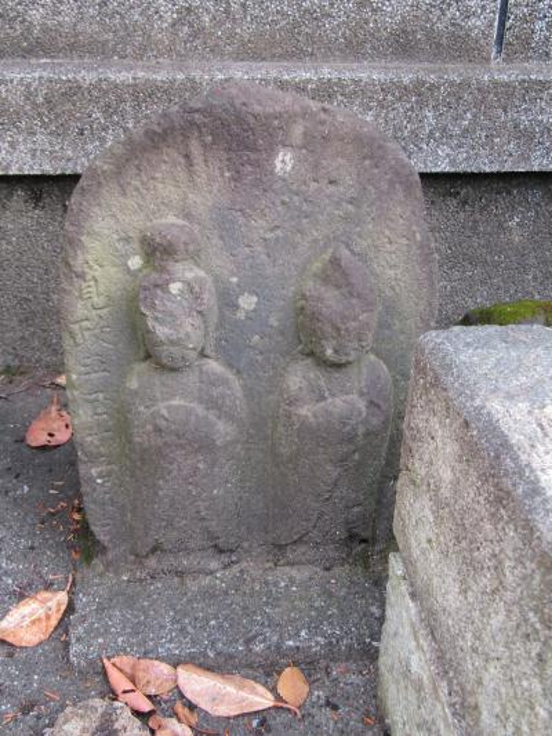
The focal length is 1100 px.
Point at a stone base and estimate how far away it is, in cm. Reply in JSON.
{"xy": [228, 617], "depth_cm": 109.0}
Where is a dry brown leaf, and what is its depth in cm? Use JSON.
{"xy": [225, 692], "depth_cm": 103.6}
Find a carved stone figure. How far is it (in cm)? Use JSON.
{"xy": [238, 321], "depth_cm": 106.1}
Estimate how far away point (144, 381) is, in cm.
104.4
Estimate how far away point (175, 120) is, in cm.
98.1
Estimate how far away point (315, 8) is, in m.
1.432
